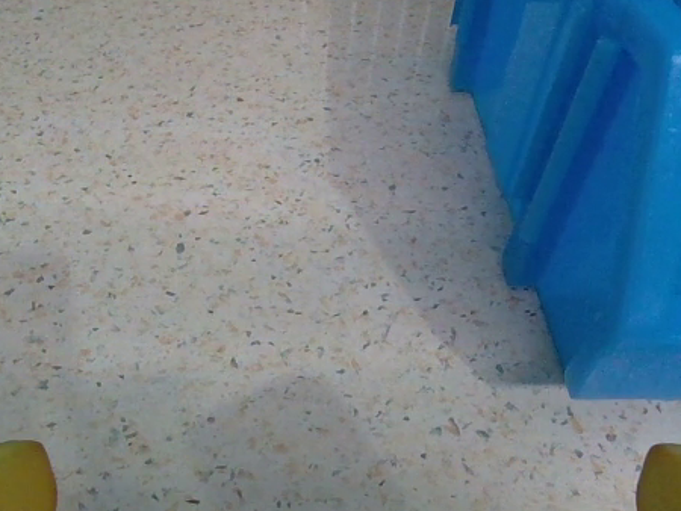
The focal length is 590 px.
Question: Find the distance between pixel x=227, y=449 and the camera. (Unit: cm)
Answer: Around 17.5 cm.

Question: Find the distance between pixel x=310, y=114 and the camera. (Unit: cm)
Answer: Around 29.6 cm.

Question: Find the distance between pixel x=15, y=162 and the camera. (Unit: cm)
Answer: Around 25.5 cm.

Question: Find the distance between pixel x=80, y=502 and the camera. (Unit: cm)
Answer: Around 16.1 cm.

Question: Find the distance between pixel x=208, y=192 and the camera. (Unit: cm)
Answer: Around 25.1 cm.

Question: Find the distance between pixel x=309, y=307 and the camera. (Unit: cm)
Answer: Around 21.3 cm.

